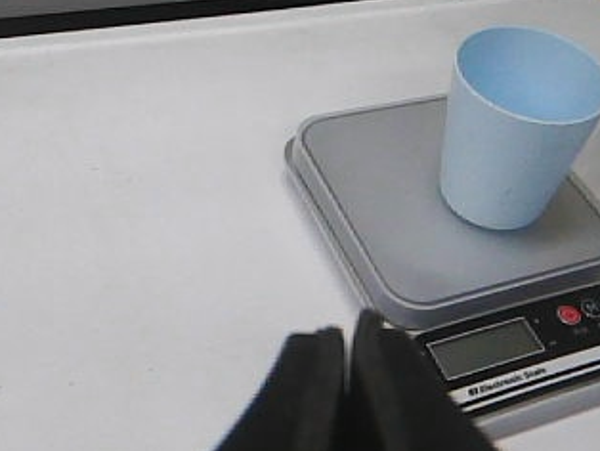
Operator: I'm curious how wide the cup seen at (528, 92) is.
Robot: 0.065 metres
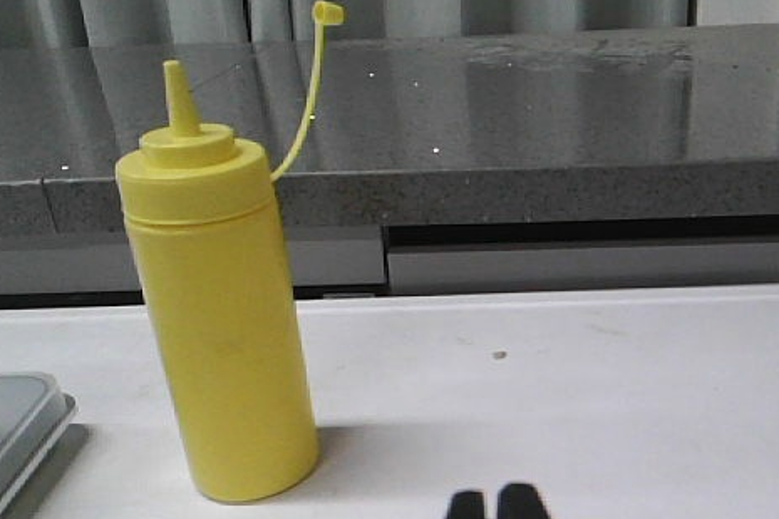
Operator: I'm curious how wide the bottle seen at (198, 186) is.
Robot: 0.060 metres
